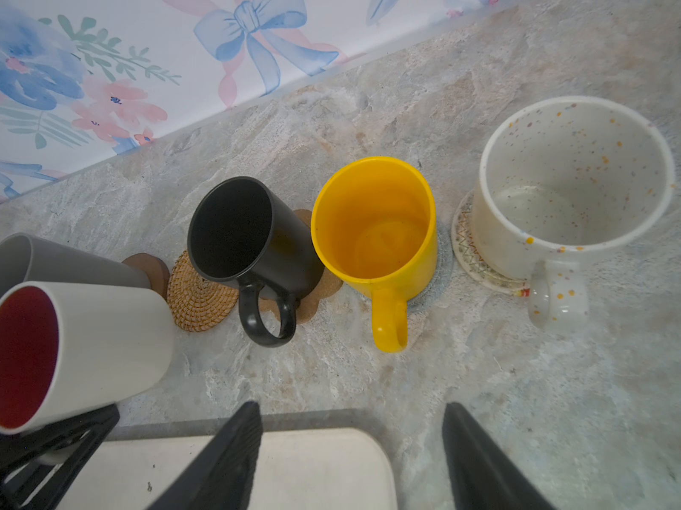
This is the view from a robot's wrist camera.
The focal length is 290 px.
The rattan coaster seen at (x=198, y=296) closer than 130 mm to the fingertips?

no

What is the lateral distance, with direction, from the gripper tips to the red-lined white cup seen at (x=97, y=344)?

left by 160 mm

camera to the red-lined white cup seen at (x=97, y=344) distance pls

about 183 mm

